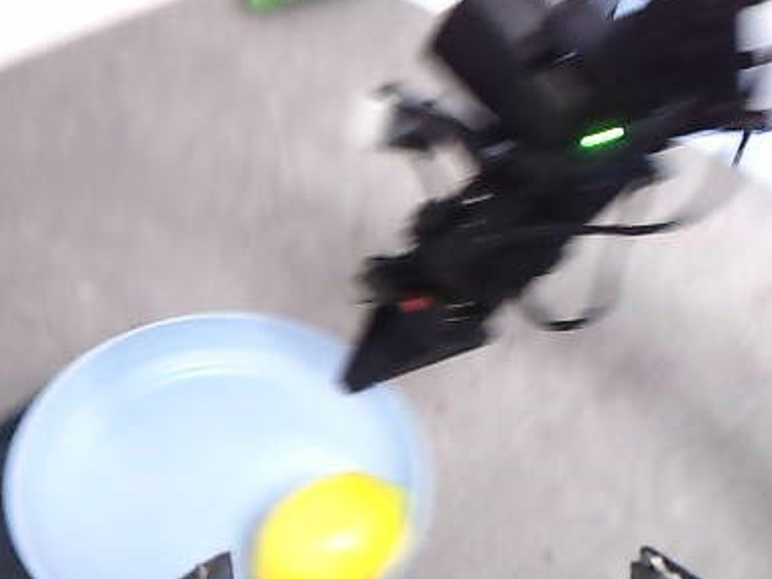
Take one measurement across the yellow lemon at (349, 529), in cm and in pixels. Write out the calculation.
True size ≈ 9.8 cm
Endpoints: (253, 578), (405, 502)
Size in pixels = √((405 - 253)² + (578 - 502)²) = 170 px
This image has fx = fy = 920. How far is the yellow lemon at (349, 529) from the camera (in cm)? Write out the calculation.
Depth = focal length · true size / size in pixels = 920 · 9.8 / 170 = 53.0 cm
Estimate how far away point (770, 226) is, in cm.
88.3
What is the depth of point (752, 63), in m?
0.392
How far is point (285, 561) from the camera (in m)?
0.501
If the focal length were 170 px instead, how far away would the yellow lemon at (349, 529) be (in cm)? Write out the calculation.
Depth = focal length · true size / size in pixels = 170 · 9.8 / 170 = 9.8 cm
